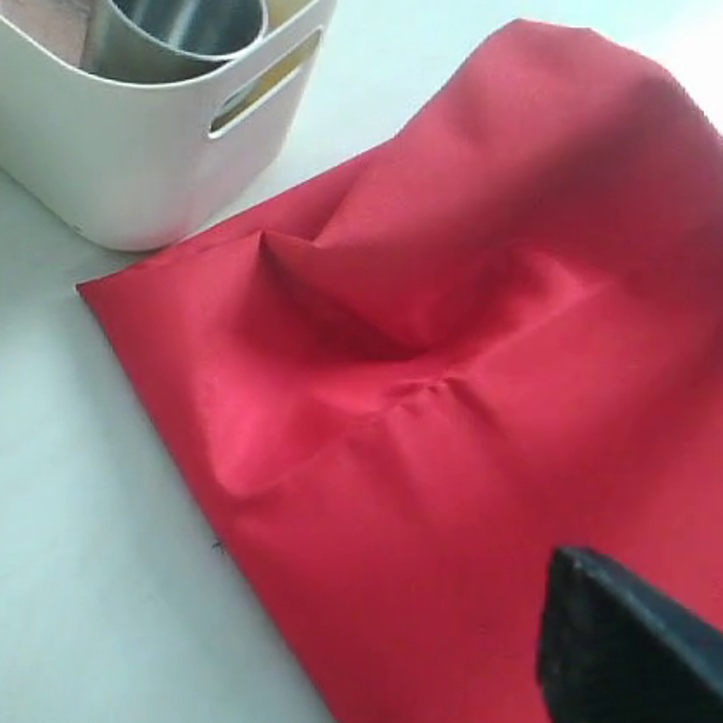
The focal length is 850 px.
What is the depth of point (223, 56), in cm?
35.4
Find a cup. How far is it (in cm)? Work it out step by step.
Pixel: (140, 42)
Opposite edges: (85, 41), (255, 41)
Size in pixels = 255 − 85 = 170 px
Physical size ≈ 7.4 cm
Distance from the camera = focal length × physical size / size in pixels = 850 × 7.4 / 170 = 37.0 cm
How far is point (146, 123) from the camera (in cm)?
35.9
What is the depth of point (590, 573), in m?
0.11
